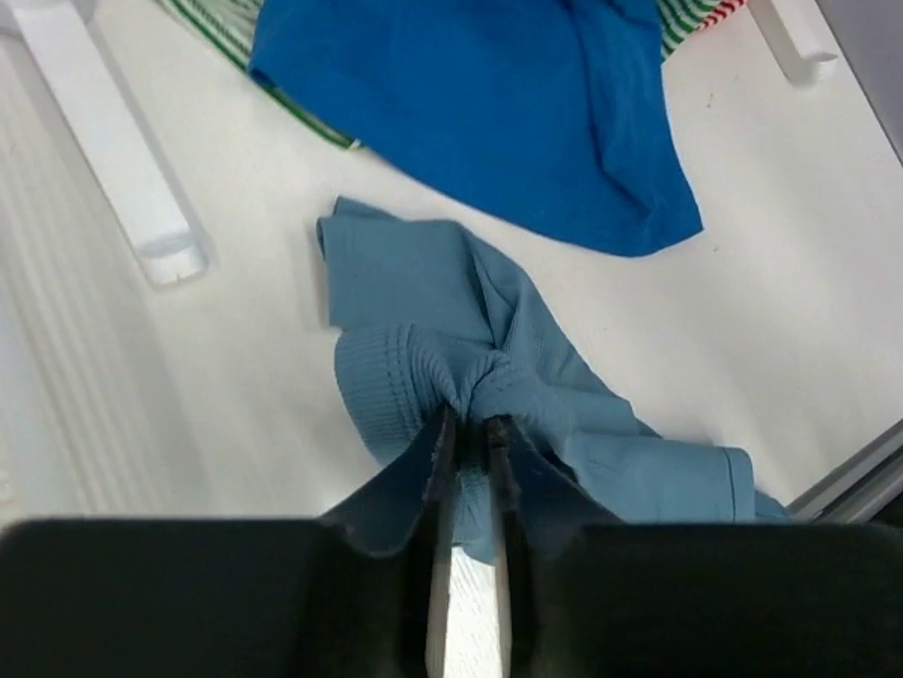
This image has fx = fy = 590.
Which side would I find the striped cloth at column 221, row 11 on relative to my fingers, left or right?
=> Left
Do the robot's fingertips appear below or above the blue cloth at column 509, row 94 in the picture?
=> Below
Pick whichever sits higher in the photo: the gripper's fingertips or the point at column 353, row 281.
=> The point at column 353, row 281
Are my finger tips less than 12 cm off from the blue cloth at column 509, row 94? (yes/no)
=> No
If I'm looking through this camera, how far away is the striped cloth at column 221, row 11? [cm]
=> 35.1 cm
